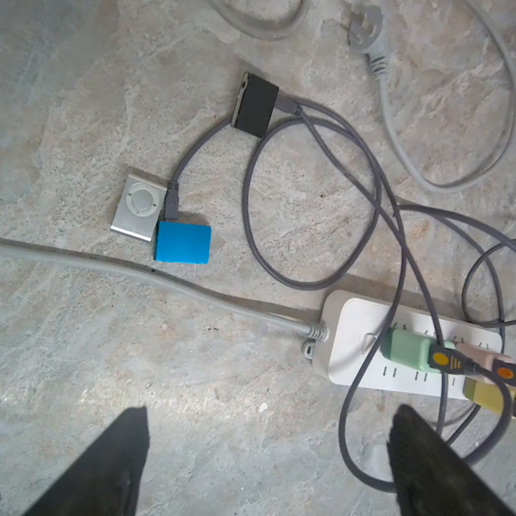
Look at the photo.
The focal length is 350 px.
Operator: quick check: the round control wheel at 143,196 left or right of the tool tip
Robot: Left
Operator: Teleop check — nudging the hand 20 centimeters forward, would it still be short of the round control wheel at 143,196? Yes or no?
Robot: No
